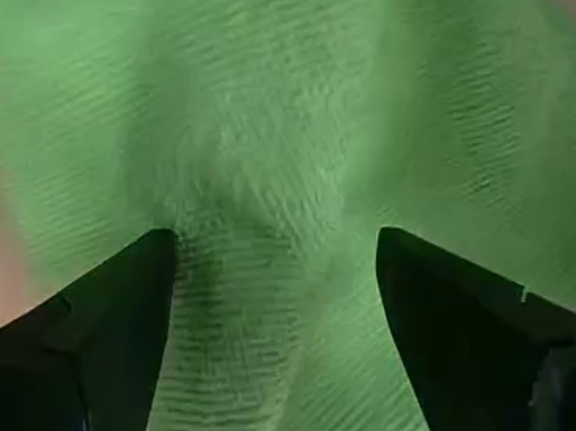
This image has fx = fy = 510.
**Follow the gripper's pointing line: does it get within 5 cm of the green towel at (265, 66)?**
yes

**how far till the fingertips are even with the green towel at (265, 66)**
approximately 1.1 cm

